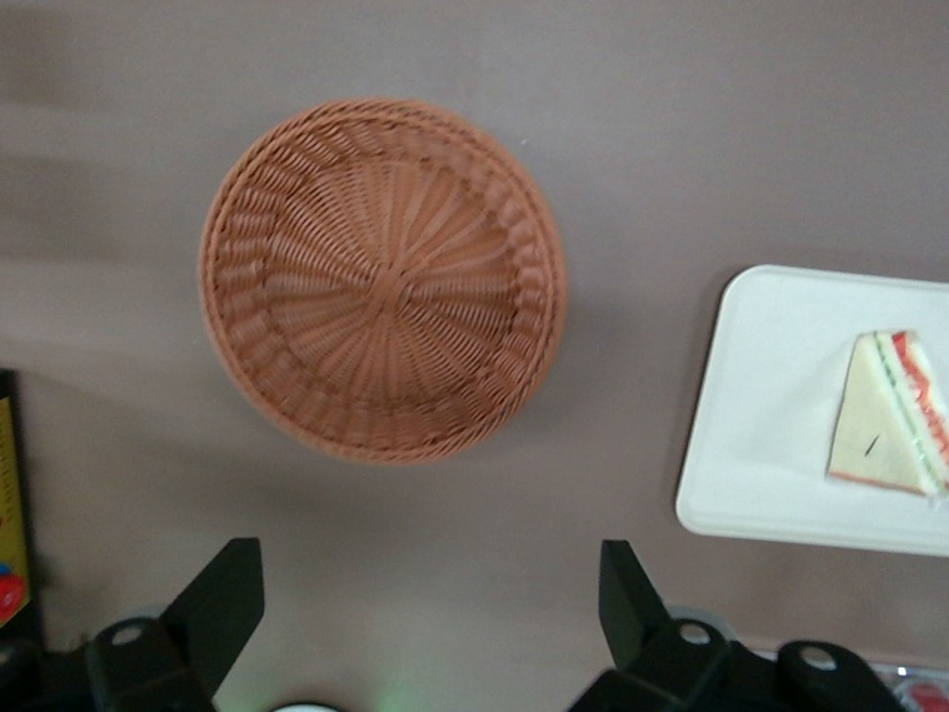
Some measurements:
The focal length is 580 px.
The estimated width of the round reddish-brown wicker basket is 29 centimetres.
